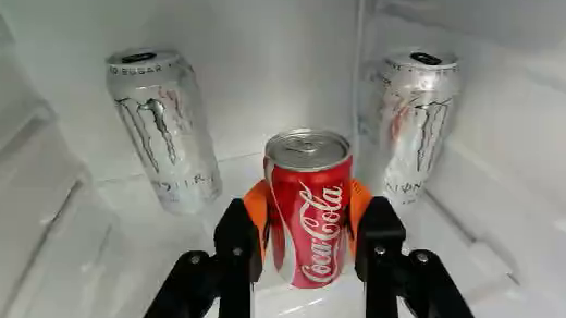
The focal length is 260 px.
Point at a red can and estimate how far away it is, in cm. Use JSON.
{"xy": [307, 160], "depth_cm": 15.5}
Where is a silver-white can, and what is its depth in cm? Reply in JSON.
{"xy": [151, 82], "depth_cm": 19.2}
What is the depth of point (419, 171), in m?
0.228
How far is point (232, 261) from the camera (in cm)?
12.0
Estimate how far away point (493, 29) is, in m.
0.186
